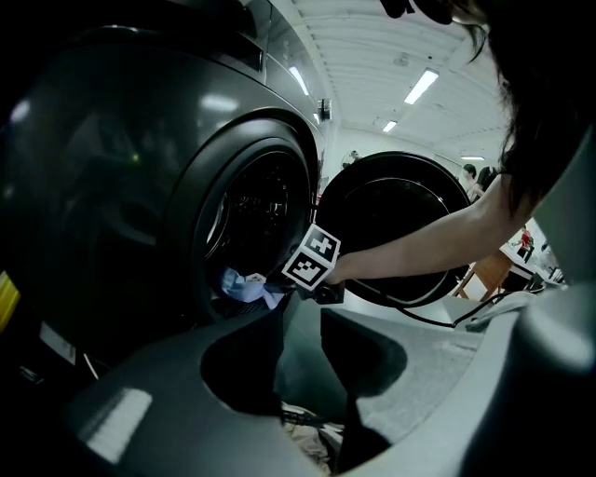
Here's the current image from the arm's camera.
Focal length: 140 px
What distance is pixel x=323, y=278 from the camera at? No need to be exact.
approximately 0.22 meters
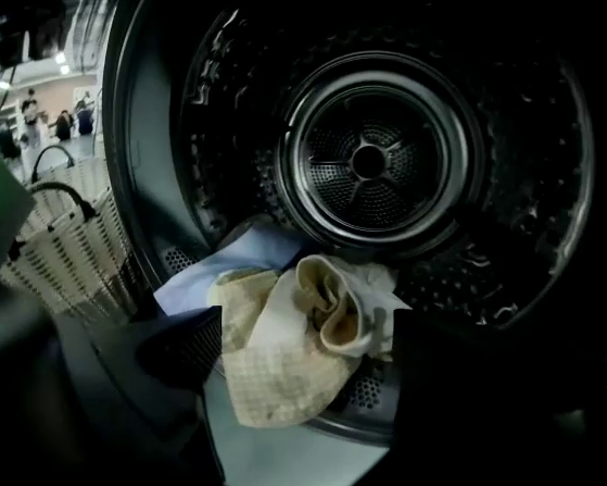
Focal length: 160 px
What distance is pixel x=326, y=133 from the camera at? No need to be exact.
approximately 0.42 meters
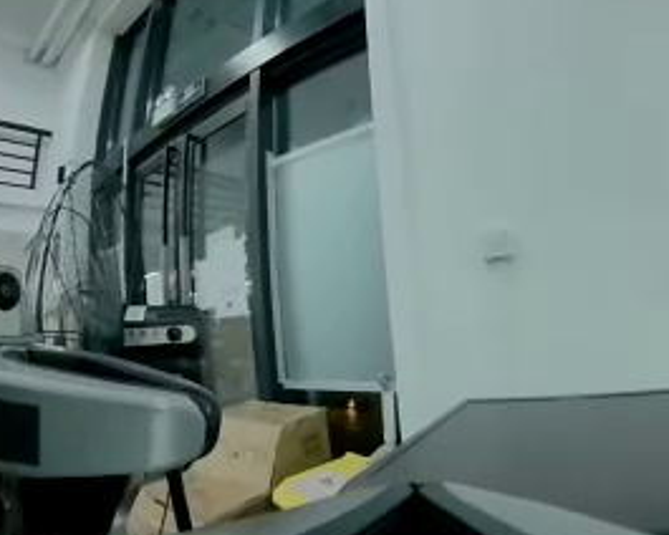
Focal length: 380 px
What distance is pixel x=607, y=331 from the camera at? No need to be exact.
approximately 0.82 meters
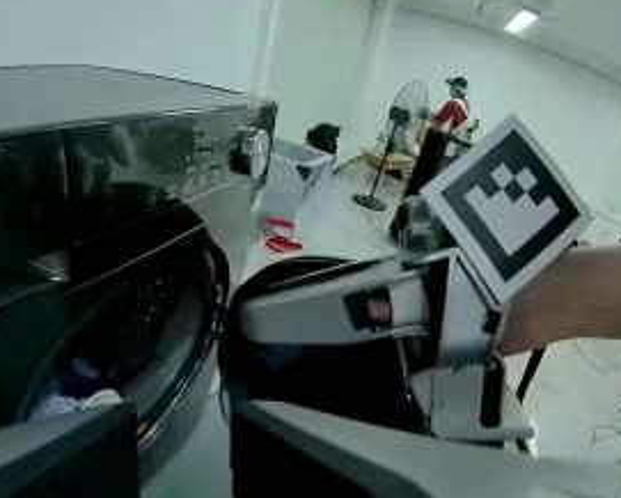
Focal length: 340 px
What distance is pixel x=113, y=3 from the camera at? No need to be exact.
approximately 0.82 meters
